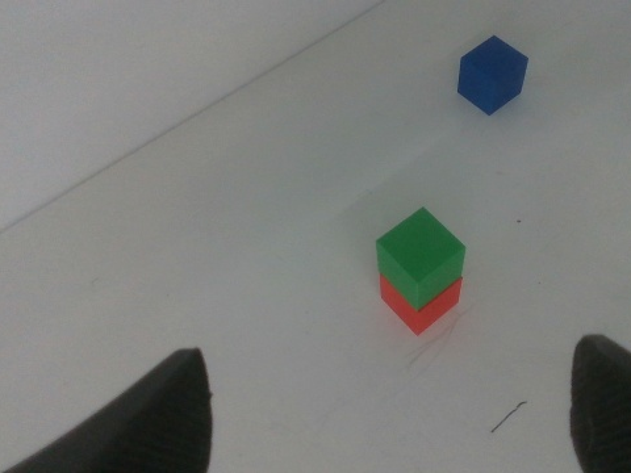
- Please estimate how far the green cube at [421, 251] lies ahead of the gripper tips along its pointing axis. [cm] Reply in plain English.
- I'd say 30.3 centimeters.
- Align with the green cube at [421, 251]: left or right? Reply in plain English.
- The green cube at [421, 251]? right.
